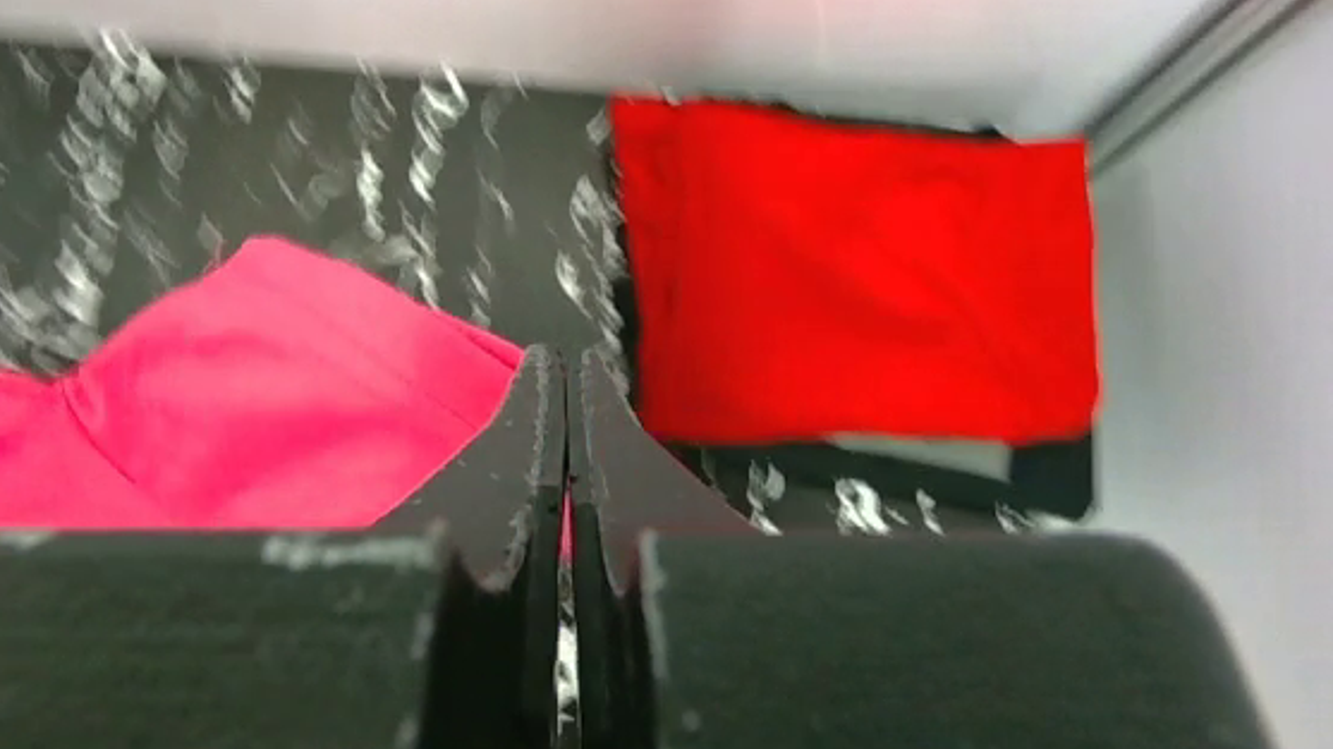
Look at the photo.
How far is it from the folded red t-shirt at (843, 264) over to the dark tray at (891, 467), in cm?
~12.0 cm

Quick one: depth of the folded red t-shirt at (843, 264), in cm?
It's roughly 49.7 cm from the lens.

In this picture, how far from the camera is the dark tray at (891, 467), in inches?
Roughly 20.4 in.

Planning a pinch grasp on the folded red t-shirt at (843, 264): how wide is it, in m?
It's about 0.241 m across.

